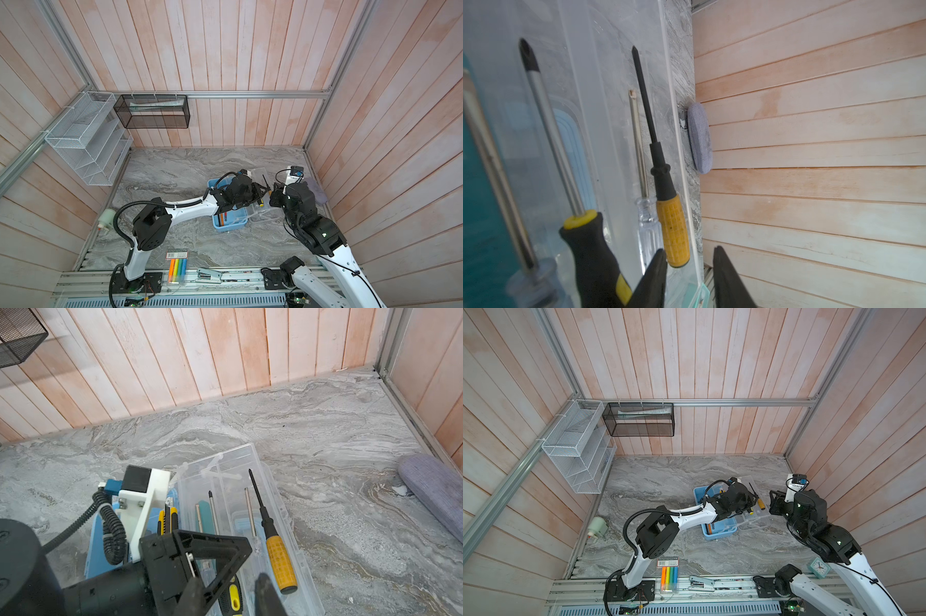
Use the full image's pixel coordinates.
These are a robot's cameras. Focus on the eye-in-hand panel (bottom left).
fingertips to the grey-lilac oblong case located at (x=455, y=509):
16.1 in.
